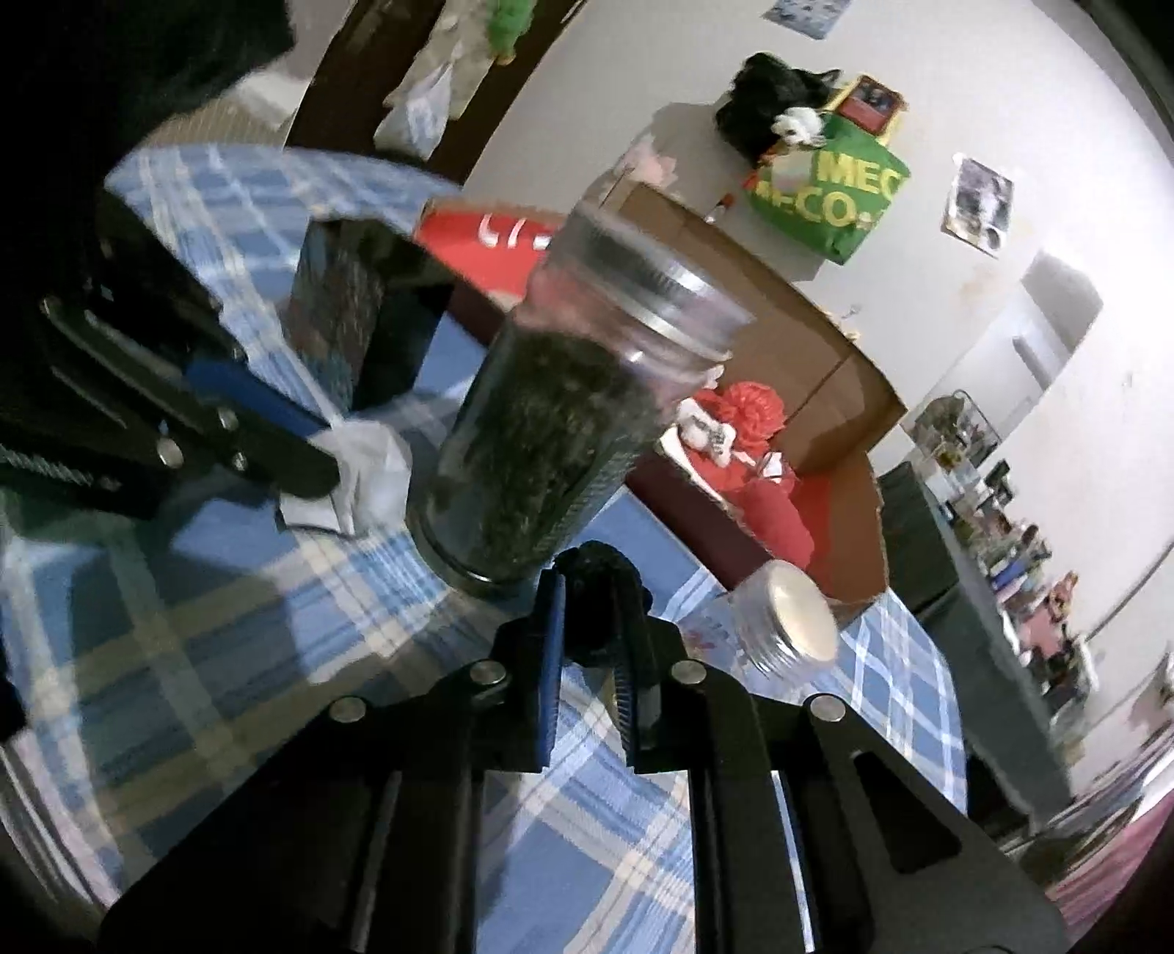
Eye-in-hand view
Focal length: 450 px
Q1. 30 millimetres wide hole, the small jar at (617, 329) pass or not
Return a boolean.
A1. False

